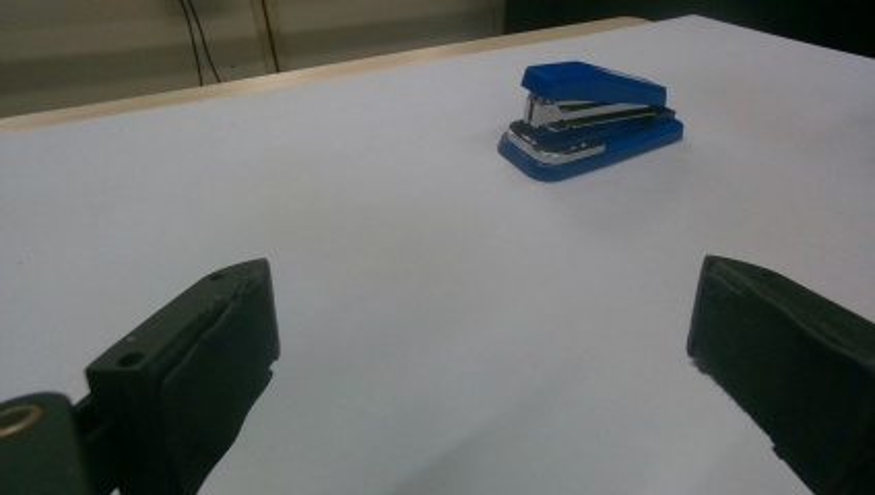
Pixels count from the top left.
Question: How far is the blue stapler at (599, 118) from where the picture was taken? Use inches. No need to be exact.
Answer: 11 inches

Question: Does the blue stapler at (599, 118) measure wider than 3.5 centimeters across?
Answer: yep

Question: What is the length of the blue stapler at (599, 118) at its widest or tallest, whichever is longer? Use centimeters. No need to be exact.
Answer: 11 centimeters

